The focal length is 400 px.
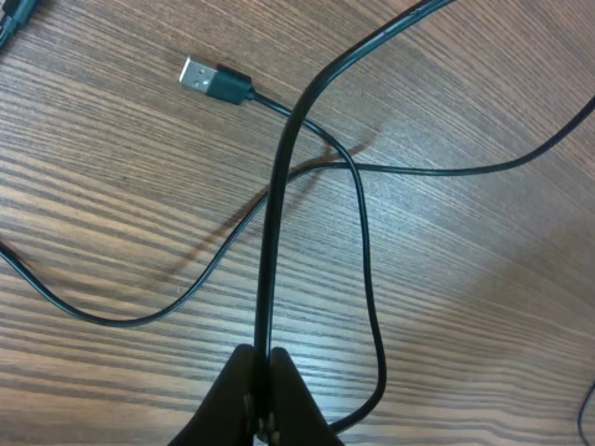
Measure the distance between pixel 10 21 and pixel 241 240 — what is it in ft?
0.438

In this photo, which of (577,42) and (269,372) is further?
(577,42)

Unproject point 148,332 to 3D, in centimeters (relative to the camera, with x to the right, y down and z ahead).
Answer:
(-8.0, 5.8, 20.7)

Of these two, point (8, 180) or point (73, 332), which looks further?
point (73, 332)

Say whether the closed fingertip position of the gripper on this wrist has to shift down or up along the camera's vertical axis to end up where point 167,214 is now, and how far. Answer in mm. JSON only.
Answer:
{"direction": "up", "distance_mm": 38}

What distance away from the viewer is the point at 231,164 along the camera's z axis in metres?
0.194

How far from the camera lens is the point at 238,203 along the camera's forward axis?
0.667 feet

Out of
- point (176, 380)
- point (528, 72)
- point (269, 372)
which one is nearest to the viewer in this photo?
point (269, 372)

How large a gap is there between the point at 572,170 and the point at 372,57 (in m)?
0.202

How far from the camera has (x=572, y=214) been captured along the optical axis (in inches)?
13.22

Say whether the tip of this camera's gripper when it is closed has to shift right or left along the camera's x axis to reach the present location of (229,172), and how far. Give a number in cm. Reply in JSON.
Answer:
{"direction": "left", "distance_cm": 2.5}

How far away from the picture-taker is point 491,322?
13.51 inches

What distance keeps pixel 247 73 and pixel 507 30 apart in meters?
0.160

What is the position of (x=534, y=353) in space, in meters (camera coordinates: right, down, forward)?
(0.222, 0.123, 0.394)

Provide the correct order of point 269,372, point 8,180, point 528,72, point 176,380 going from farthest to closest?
point 528,72 > point 176,380 > point 8,180 > point 269,372

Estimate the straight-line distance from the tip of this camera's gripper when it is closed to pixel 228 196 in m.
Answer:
0.118

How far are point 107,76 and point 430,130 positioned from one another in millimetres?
176

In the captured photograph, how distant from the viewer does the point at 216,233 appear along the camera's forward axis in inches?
8.03

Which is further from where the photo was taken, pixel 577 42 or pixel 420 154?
pixel 577 42

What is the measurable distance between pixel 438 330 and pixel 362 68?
20.7cm

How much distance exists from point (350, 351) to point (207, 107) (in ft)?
0.624

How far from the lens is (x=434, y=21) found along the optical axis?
21.6 cm

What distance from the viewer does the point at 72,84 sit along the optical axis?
0.153 m

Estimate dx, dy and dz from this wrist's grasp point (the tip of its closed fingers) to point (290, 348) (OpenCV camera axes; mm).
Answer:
(4, 46, 161)

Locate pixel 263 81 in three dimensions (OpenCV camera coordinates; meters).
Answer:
(-0.016, -0.066, 0.187)

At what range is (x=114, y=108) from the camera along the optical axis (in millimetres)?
162

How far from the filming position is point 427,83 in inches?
8.97
